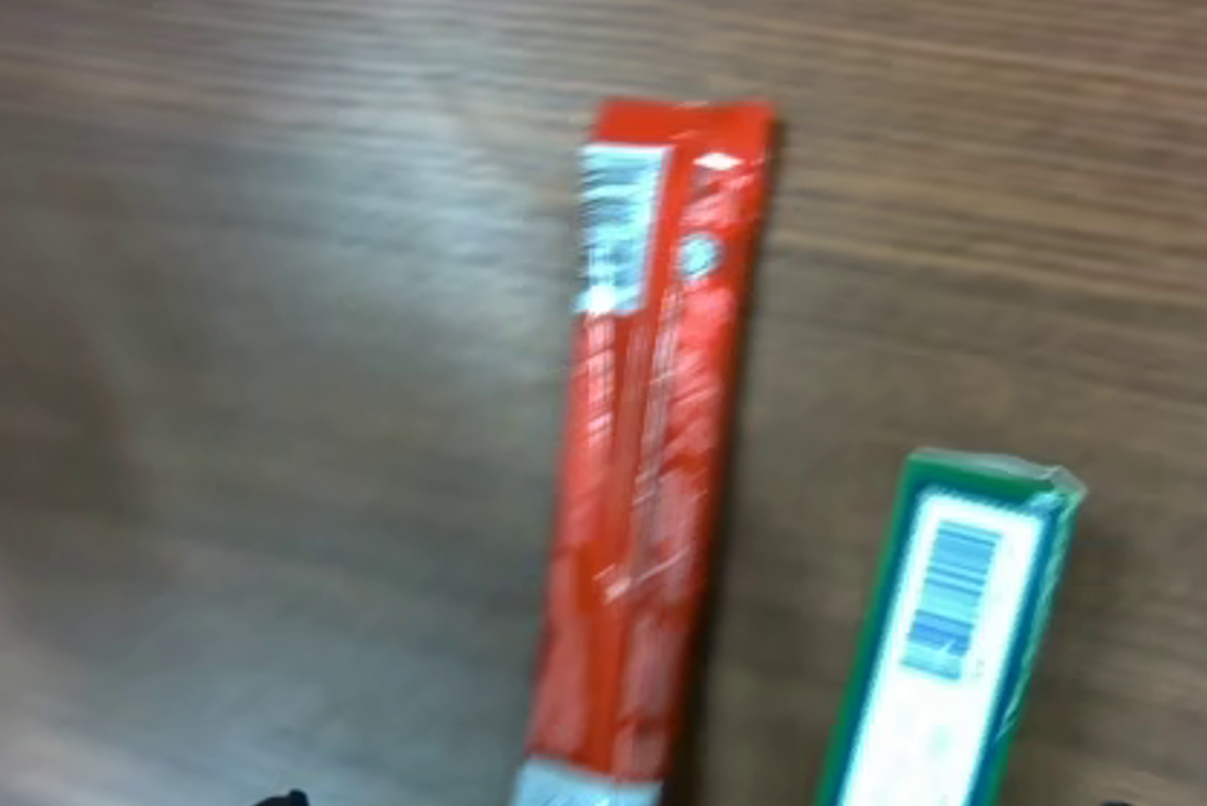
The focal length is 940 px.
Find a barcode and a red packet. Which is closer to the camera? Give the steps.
Barcode: at (960, 559), depth ≈ 13.4 cm
Red packet: at (671, 160), depth ≈ 17.2 cm
Depths: 13.4 < 17.2
Answer: barcode
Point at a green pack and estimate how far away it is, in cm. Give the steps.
Location: (986, 507)
Edge pixels: (839, 727), (1001, 770)
Size in the image = √((1001 − 839)² + (770 − 727)²) = 168 px
True size ≈ 2.4 cm
Depth = focal length × true size ÷ size in the image = 940 × 2.4 ÷ 168 = 13.4 cm
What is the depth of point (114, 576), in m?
0.200
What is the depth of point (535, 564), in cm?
18.2
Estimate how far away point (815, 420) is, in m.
0.172
